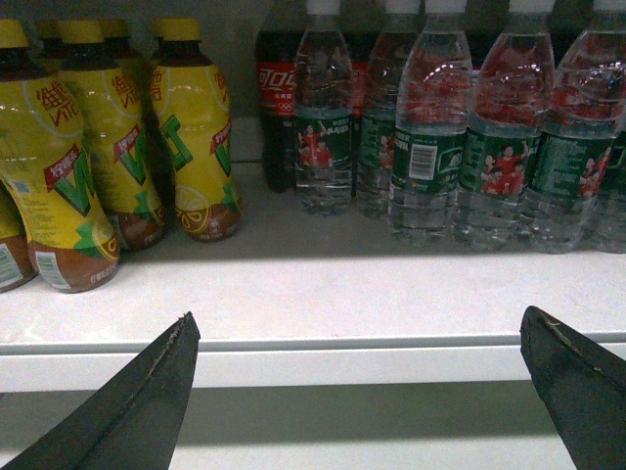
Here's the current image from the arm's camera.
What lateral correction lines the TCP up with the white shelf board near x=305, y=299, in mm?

Left: 19 millimetres

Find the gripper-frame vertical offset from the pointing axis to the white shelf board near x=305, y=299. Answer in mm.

Down: 139 millimetres

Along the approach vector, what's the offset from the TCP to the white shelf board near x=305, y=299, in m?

0.190 metres

